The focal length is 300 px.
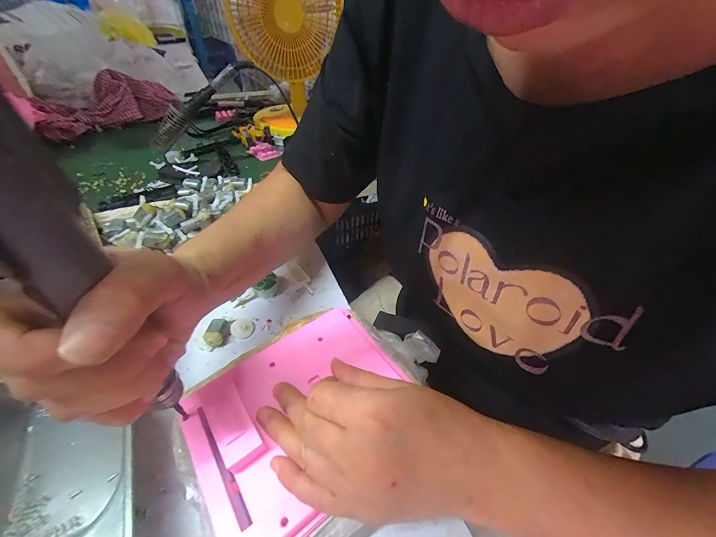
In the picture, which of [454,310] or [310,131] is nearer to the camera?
[454,310]

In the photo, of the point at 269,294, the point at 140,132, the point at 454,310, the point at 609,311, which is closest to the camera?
the point at 609,311

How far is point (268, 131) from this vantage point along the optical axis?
67.0cm

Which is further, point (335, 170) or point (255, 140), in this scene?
point (255, 140)

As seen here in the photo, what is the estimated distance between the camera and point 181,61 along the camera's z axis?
3.423ft

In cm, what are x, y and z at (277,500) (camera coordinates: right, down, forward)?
(-5.0, 14.4, 18.8)

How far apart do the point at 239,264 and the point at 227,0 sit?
55.7 cm

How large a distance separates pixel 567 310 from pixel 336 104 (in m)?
0.23

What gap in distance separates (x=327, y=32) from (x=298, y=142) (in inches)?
17.84

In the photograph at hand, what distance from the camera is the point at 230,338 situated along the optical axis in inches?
12.98

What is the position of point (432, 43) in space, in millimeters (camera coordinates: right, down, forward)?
(48, -145, 197)

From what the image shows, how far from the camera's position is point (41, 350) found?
0.11 metres

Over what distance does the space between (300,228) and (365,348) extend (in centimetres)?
14.0

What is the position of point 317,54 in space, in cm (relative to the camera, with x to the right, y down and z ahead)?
(-8.5, -44.4, 63.4)

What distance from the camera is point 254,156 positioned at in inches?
24.87

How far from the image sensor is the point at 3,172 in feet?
0.37

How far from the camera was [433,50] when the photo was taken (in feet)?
0.65

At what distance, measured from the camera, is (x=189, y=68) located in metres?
1.05

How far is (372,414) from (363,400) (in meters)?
0.01

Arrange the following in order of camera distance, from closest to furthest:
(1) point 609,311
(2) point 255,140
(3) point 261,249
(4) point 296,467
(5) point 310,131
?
(1) point 609,311 → (4) point 296,467 → (3) point 261,249 → (5) point 310,131 → (2) point 255,140

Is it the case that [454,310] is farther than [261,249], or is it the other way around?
[261,249]

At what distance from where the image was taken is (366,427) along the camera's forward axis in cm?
16.5

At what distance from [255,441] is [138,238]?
32.8cm
